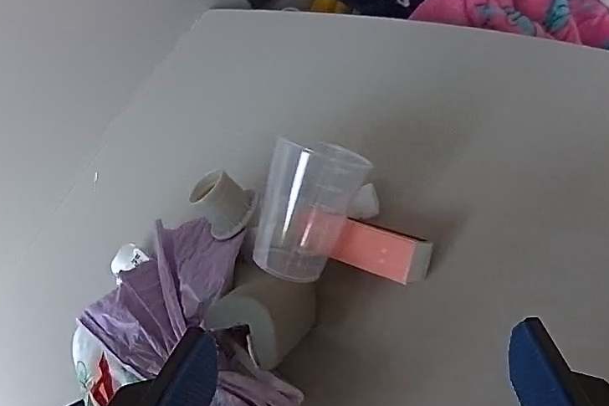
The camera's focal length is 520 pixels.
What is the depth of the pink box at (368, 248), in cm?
23.5
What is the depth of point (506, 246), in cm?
22.4
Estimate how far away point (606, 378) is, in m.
0.175
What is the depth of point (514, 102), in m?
0.267
